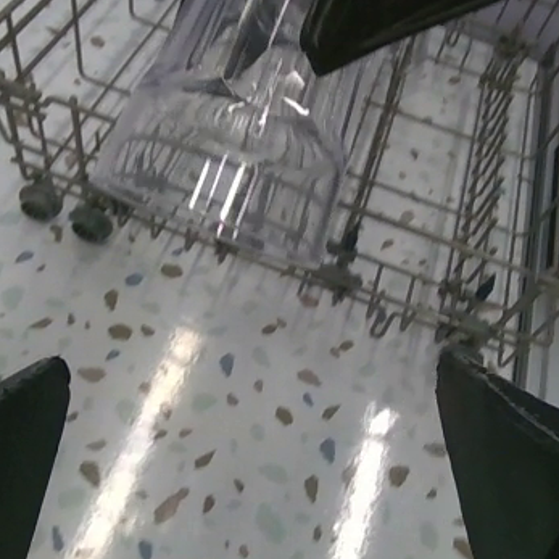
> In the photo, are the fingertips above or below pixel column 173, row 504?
Above.
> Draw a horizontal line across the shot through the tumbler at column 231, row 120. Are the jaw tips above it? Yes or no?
No.
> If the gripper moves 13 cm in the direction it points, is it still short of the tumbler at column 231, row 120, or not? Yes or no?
No.
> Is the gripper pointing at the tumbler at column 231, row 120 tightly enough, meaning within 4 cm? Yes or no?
Yes.
